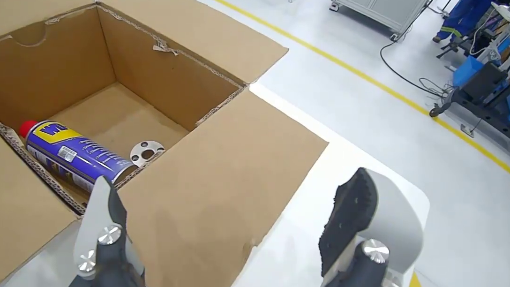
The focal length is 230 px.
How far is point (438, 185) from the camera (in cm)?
135.6
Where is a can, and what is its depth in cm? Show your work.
Pixel: (70, 154)
Edge pixels: (62, 176), (84, 136)
Size in the image = sqrt((84 - 62)^2 + (176 - 136)^2) = 46 px
Physical size: about 6.3 cm
Depth = focal length * physical size / size in the image = 230 * 6.3 / 46 = 31.5 cm
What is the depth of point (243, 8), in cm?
234.0
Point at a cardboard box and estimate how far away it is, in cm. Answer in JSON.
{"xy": [26, 46], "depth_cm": 30.3}
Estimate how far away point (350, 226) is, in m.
0.080
